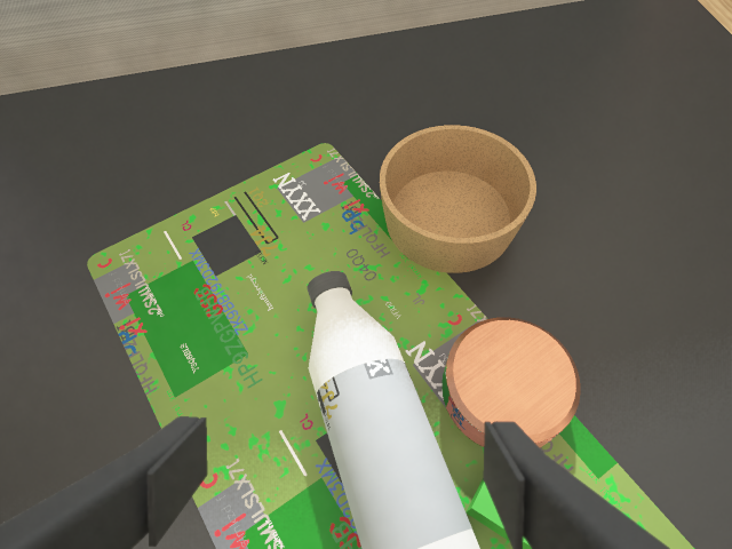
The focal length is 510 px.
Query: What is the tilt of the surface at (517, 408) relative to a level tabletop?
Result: about 0°
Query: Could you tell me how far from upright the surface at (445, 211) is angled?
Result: about 90°
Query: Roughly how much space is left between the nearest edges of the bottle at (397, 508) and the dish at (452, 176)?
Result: about 0.054m
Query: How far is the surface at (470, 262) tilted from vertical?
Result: about 8°
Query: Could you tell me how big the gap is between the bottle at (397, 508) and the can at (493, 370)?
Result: about 0.020m
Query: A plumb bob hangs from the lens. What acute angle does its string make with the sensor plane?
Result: about 59°
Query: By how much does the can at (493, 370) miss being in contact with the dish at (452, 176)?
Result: about 0.052m
